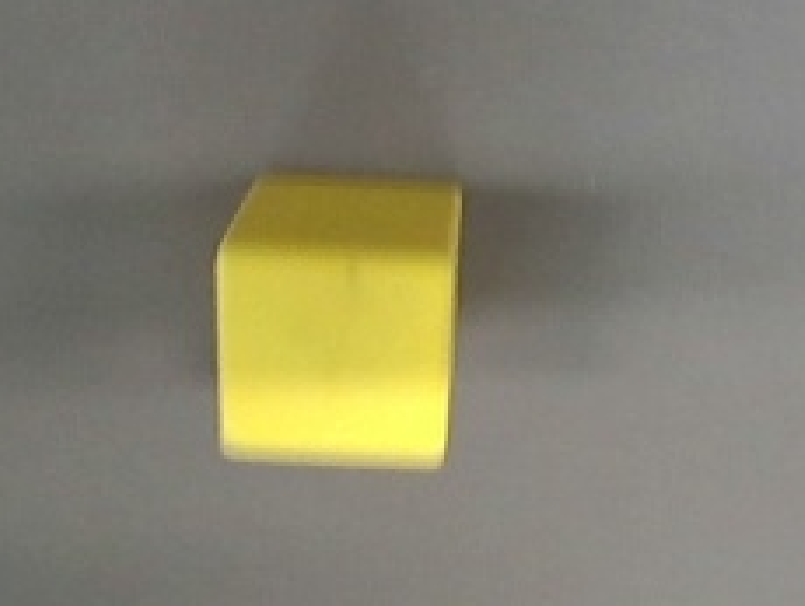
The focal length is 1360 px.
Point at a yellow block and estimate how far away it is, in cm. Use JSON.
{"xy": [337, 267], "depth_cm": 27.5}
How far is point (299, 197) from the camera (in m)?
0.311
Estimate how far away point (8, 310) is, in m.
0.336
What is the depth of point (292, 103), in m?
0.319
